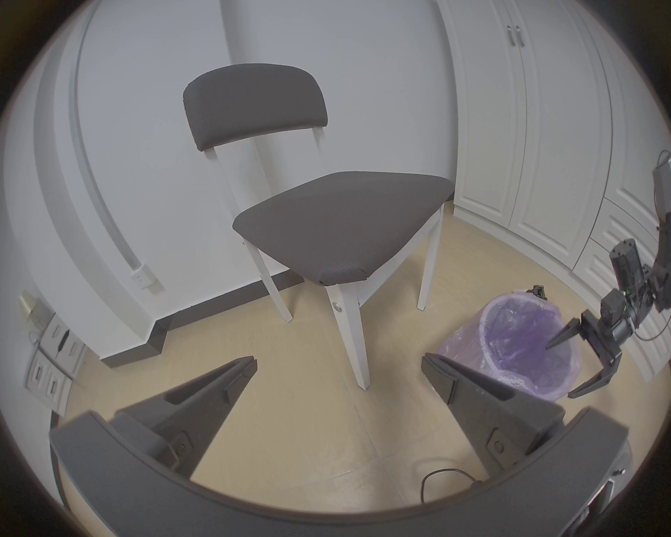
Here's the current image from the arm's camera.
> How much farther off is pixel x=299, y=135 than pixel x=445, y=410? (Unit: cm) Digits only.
22.9
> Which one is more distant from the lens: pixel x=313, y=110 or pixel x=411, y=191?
pixel x=313, y=110
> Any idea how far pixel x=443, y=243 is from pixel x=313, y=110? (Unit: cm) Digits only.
84.6
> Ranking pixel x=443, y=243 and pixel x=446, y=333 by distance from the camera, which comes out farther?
pixel x=443, y=243
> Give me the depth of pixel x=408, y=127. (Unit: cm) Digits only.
84.3
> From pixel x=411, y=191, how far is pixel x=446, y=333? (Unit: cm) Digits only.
46.5
